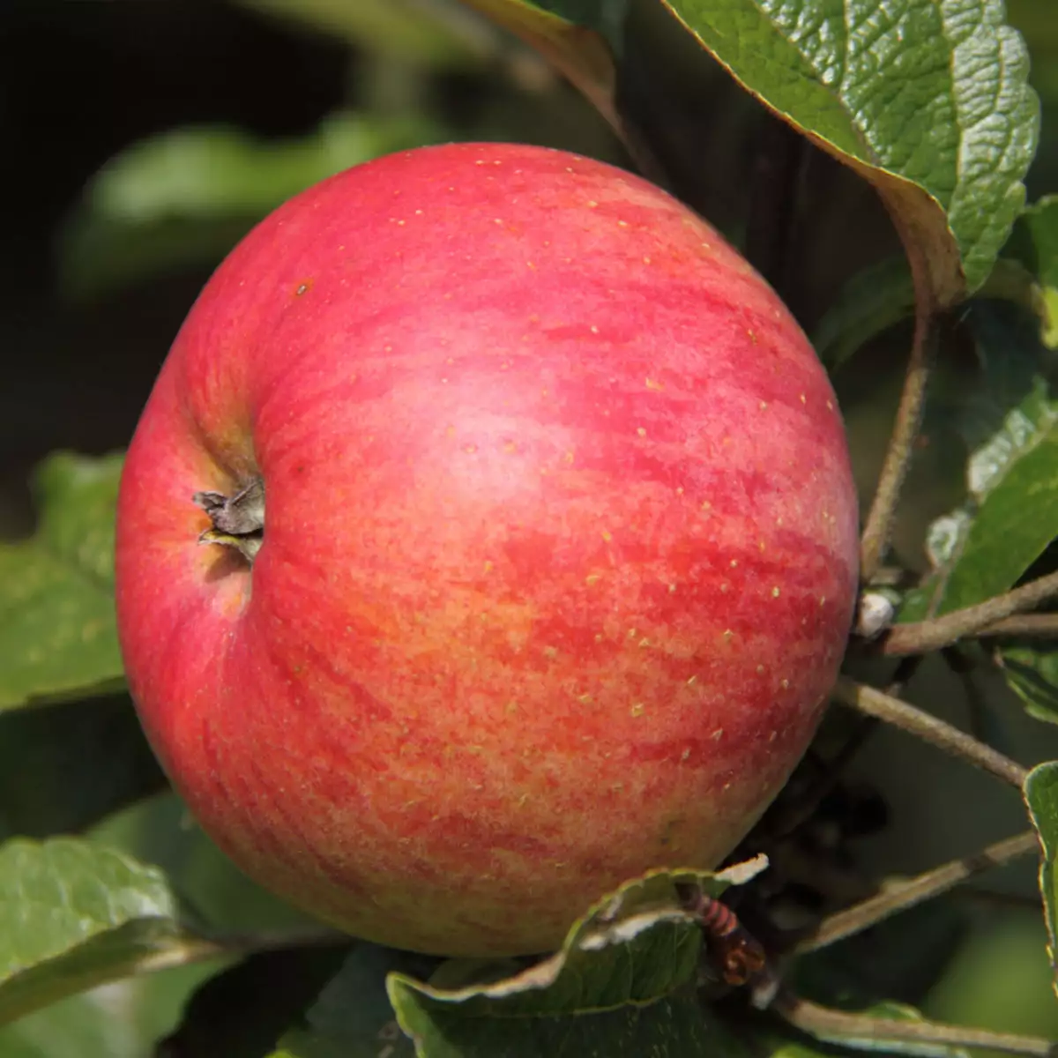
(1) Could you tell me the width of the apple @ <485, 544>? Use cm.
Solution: That'd be about 7.5 cm.
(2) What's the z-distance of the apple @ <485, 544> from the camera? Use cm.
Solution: Depth: 19.0 cm.
